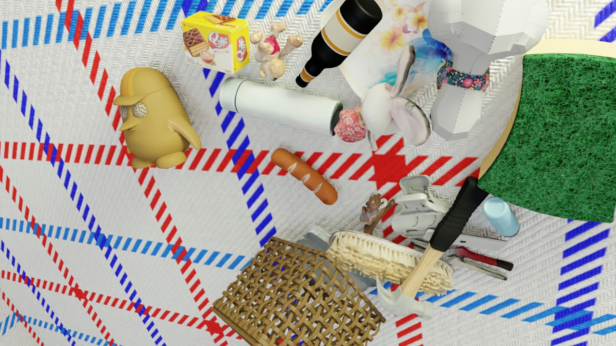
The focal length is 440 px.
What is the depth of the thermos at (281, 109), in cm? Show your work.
Edges: (219, 91), (339, 119)
Physical span across the view ≈ 23.0 cm
Apparent span = √((339 − 219)² + (119 − 91)²) = 123 px
Depth = focal length × physical span / apparent span = 440 × 23.0 / 123 = 82.3 cm
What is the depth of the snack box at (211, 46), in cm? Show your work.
Edges: (183, 42), (249, 42)
Physical span across the view ≈ 12.0 cm
Apparent span = 249 − 183 = 66 px
Depth = focal length × physical span / apparent span = 440 × 12.0 / 66 = 80.0 cm
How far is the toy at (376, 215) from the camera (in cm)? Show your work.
Edges: (392, 199), (367, 234)
Physical span across the view ≈ 8.9 cm
Apparent span = √((392 − 367)² + (234 − 199)²) = 43 px
Depth = focal length × physical span / apparent span = 440 × 8.9 / 43 = 91.1 cm
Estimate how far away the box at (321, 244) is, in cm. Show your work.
Edges: (304, 231), (375, 284)
Physical span across the view ≈ 20.7 cm
Apparent span = √((375 − 304)² + (284 − 231)²) = 89 px
Depth = focal length × physical span / apparent span = 440 × 20.7 / 89 = 102.3 cm
